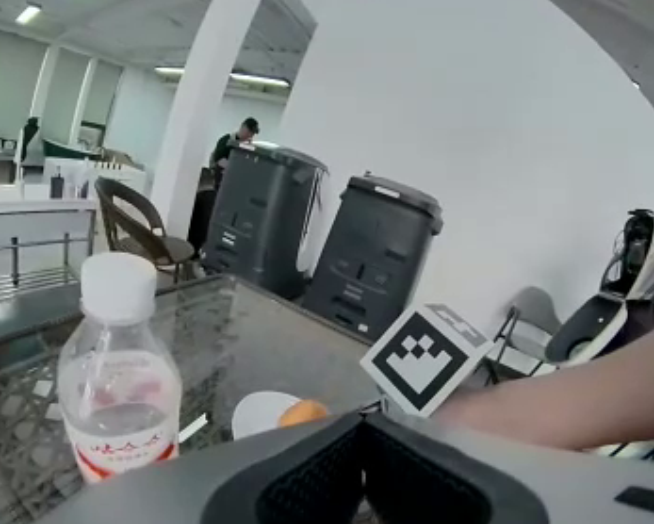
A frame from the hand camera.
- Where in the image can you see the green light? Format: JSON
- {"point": null}
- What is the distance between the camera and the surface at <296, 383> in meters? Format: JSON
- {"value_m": 0.4}
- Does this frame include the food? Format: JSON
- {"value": true}
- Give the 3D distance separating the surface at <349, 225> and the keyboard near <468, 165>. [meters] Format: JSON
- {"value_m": null}
